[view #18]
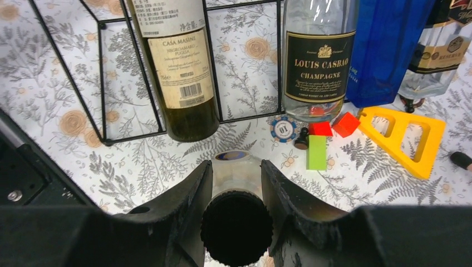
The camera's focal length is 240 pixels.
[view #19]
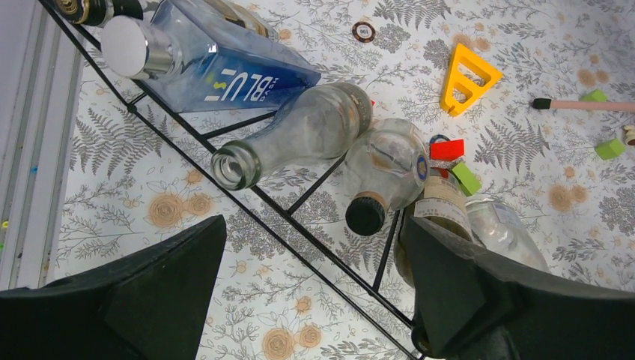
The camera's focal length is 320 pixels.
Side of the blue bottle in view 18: right.
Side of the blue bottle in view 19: left.
